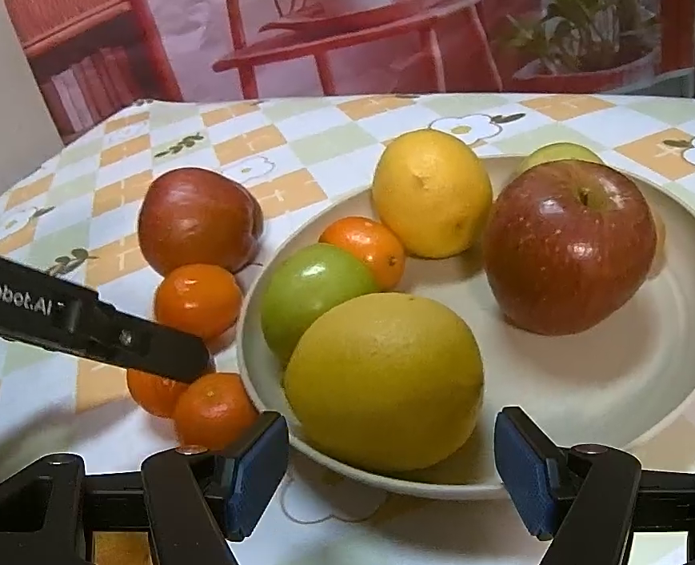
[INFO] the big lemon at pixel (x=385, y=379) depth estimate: 16.2 cm
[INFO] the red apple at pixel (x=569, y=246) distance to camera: 18.3 cm
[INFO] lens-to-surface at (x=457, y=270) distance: 26.7 cm
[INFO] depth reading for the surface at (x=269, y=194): 38.7 cm
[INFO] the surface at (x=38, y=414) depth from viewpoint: 26.8 cm
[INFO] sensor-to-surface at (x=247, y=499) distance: 10.1 cm
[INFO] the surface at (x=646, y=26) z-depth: 100.2 cm
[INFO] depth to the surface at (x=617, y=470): 8.5 cm
